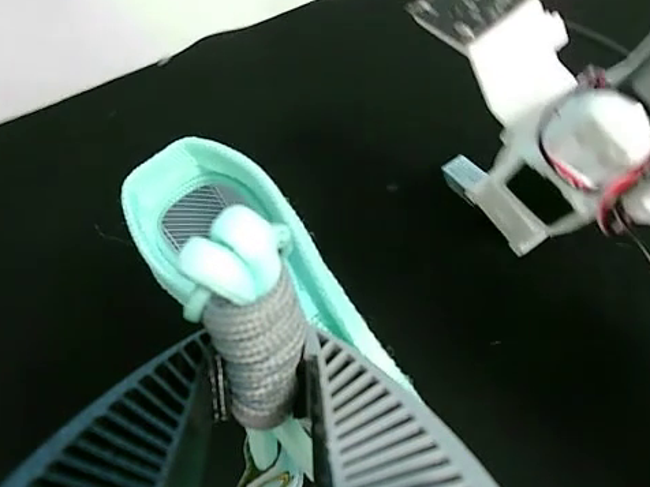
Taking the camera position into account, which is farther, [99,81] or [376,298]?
[99,81]

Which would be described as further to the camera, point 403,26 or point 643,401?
point 403,26

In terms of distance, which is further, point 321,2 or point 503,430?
point 321,2

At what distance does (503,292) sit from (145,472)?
306 millimetres

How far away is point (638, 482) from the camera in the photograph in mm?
312

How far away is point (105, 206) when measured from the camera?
0.46 meters

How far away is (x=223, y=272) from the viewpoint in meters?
0.10

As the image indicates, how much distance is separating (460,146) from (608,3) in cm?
14.4

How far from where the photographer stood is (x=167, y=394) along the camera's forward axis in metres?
0.11

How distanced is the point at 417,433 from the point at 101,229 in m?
0.40

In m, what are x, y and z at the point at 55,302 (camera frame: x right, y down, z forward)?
(-0.193, 0.042, 0.436)

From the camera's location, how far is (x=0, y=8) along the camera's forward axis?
0.46 meters

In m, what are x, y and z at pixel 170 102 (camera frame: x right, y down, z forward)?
(-0.124, -0.113, 0.492)

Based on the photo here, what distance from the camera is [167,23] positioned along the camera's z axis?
507 millimetres

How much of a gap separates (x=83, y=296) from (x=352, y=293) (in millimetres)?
194

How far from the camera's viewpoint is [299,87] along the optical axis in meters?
0.47

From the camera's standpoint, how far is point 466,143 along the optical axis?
41.4cm

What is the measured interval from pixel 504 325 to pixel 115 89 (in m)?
0.36

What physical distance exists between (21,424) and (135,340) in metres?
0.09

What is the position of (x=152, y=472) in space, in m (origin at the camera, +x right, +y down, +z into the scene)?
(-0.025, 0.033, 0.089)

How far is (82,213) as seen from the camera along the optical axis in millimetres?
465
